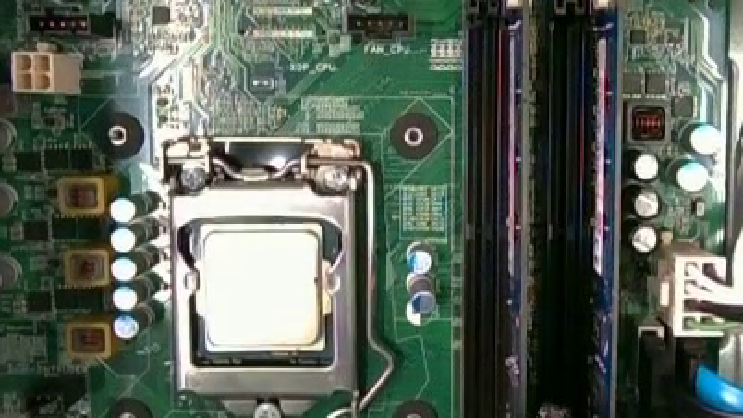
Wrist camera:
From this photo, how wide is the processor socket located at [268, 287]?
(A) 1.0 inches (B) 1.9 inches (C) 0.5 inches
(B)

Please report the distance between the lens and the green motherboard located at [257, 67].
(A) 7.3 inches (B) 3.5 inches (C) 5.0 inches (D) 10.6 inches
(A)

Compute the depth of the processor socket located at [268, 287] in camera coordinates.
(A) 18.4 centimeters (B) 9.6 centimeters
(A)

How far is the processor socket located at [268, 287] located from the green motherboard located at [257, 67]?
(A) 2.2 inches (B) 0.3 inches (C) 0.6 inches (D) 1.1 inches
(A)

